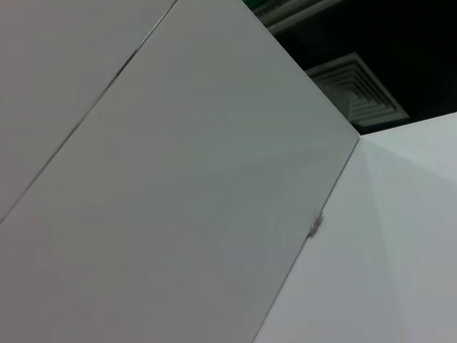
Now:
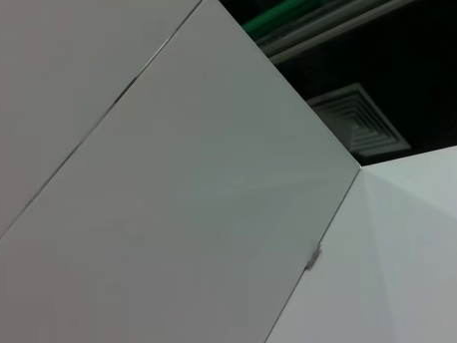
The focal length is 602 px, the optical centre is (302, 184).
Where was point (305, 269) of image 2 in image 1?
[308, 236]
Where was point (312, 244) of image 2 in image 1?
[314, 212]
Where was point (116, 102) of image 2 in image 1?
[118, 75]
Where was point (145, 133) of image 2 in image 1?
[147, 105]
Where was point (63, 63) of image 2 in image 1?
[65, 37]
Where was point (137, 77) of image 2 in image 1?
[138, 50]
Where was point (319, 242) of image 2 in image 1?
[321, 210]
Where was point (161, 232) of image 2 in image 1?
[166, 203]
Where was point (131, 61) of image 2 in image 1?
[131, 34]
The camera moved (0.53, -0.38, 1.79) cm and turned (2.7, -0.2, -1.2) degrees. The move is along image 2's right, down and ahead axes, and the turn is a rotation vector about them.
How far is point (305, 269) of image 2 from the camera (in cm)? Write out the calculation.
Same point in image 1: (308, 236)
Lens distortion: small
Corrected for the turn = (308, 236) rotated by (-2.7, 0.2, 1.2) degrees = (309, 265)
Parallax in x = 309 − 305 = 4 px, too small to triangulate
Depth by eye ≈ 99.4 cm
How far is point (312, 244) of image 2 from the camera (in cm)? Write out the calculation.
Same point in image 1: (314, 212)
Lens distortion: small
Corrected for the turn = (314, 212) rotated by (-2.7, 0.2, 1.2) degrees = (315, 241)
Parallax in x = 315 − 312 = 3 px, too small to triangulate
Depth by eye ≈ 101.2 cm
